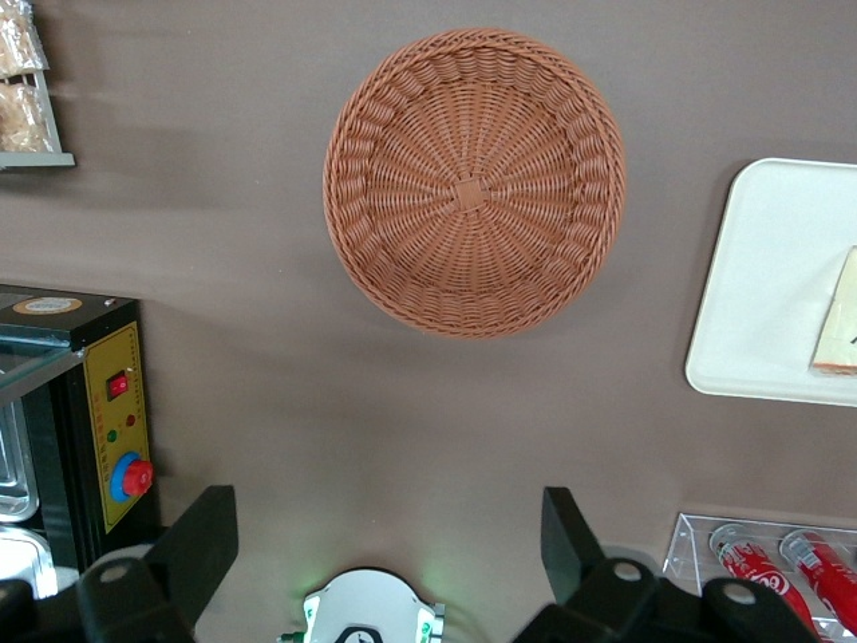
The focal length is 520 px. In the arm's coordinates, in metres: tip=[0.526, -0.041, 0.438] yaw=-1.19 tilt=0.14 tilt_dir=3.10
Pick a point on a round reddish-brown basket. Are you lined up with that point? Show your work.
Round reddish-brown basket: pixel (474, 166)
Where the gripper would land: (441, 262)
Offset right in the image ≈ 0.035 m
Offset up in the image ≈ 0.100 m
Image right, in the arm's axes = (cos(yaw), sin(yaw)) = (cos(-1.19), sin(-1.19)) = (0.372, -0.928)
Image up, in the arm's axes = (-sin(yaw), cos(yaw)) = (0.928, 0.372)
Move = offset right × image right + offset up × image up = 0.035 × (0.372, -0.928) + 0.100 × (0.928, 0.372) = (0.106, 0.005) m
Target = tip + move = (0.526, -0.041) + (0.106, 0.005) = (0.632, -0.036) m
Distance to move = √(0.106² + 0.005²) = 0.106 m
Lined up (within 0.02 m)? 0.106 ≥ 0.02, so no
